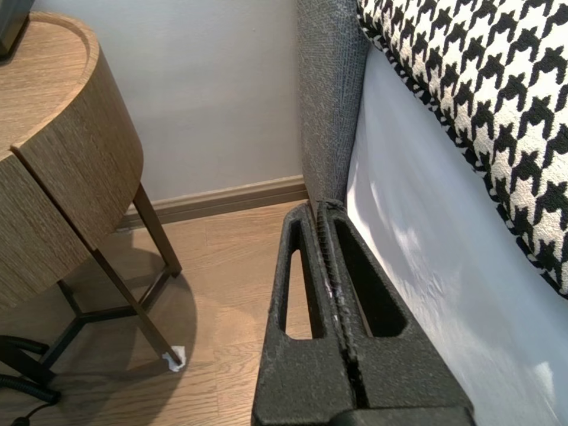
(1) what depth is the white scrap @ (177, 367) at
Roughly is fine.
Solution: 0.81 metres.
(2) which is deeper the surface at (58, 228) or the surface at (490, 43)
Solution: The surface at (58, 228).
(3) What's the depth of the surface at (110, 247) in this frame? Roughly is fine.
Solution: 1.05 metres.
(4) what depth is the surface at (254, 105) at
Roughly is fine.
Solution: 0.80 metres.
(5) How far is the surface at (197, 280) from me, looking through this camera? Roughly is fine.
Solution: 0.96 metres.
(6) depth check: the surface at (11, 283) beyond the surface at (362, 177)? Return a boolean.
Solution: False
